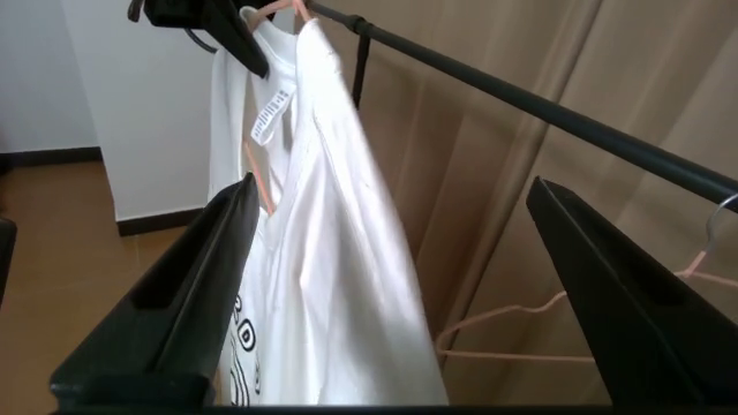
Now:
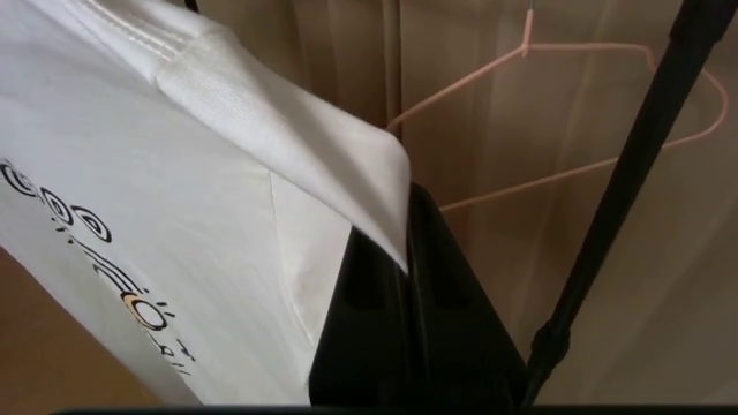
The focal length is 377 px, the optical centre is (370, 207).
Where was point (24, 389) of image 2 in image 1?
[58, 336]
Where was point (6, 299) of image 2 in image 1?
[69, 246]
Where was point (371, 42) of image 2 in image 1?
[496, 159]
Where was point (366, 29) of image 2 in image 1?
[495, 148]
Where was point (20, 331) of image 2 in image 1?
[71, 280]
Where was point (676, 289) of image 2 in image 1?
out of view
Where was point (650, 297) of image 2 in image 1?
out of view
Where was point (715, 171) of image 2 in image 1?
out of view
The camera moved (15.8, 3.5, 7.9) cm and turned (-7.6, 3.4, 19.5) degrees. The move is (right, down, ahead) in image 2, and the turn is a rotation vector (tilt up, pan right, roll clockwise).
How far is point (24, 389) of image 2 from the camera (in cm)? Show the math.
Same point in image 1: (58, 336)
Lens distortion: too large to triangulate
Depth by eye ≈ 120.5 cm
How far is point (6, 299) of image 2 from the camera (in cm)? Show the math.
Same point in image 1: (69, 246)
Lens distortion: too large to triangulate
Depth by eye ≈ 145.6 cm
